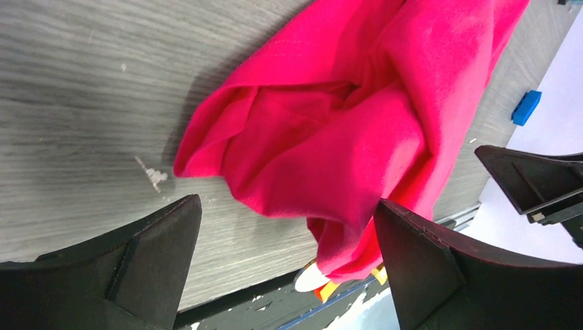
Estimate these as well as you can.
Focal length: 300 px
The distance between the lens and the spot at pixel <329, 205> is 0.14 m.
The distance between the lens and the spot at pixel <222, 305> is 0.22 m.
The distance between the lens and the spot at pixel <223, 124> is 0.15 m.
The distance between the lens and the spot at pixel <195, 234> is 0.14 m.
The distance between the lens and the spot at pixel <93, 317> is 0.07 m.
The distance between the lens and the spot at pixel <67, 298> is 0.06 m.
